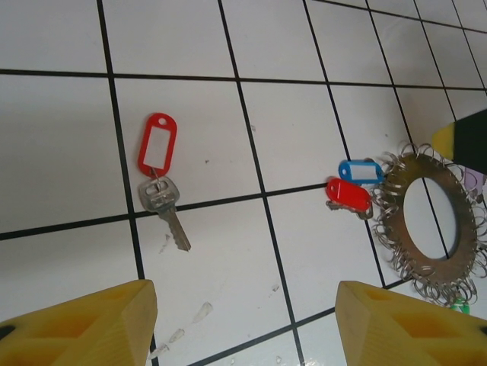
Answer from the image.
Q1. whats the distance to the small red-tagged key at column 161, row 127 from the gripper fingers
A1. 15.3cm

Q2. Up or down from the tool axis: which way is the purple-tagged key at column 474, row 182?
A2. down

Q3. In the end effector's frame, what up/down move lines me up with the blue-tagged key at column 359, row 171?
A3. 4.3cm down

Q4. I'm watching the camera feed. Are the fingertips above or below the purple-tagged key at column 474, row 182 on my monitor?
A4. below

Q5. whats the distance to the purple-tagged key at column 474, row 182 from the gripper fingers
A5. 39.2cm

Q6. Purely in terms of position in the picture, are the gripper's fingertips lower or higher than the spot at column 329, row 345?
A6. higher

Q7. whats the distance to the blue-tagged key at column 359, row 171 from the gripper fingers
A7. 22.3cm

